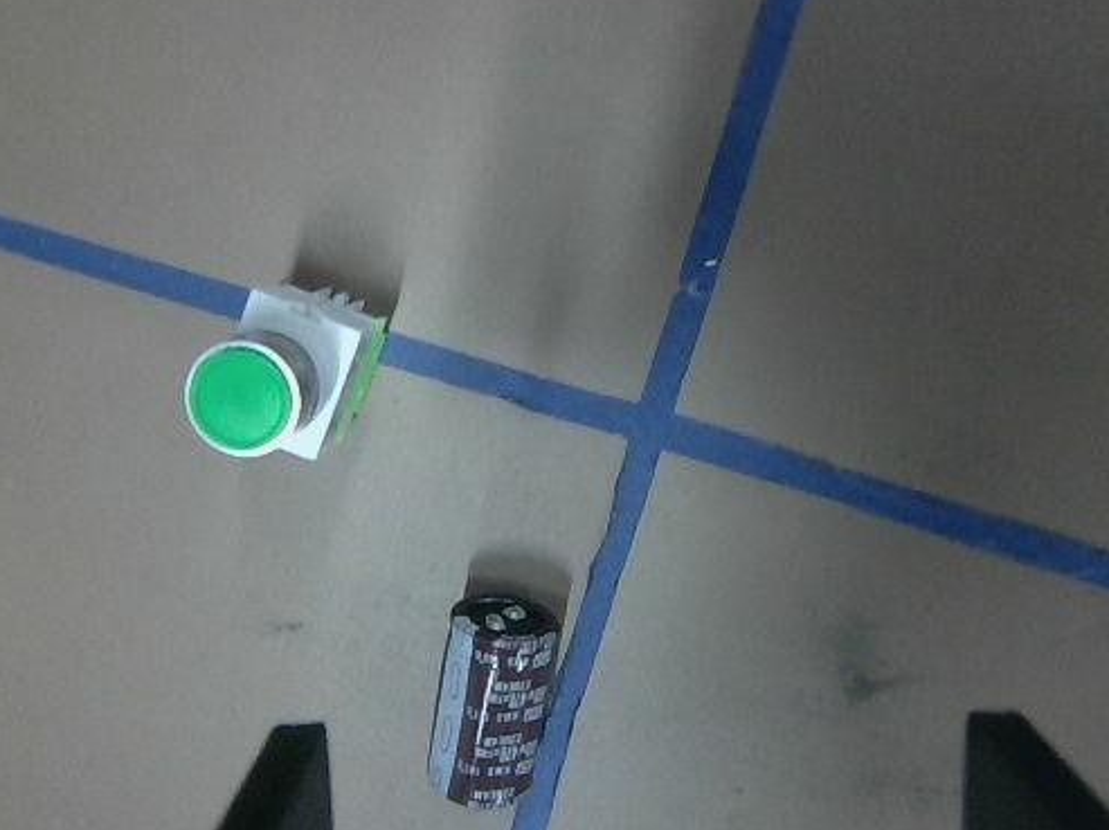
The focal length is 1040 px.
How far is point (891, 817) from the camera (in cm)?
30.7
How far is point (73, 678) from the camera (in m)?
0.325
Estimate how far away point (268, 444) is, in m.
0.240
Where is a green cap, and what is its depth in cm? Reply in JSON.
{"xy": [239, 392], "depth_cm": 23.8}
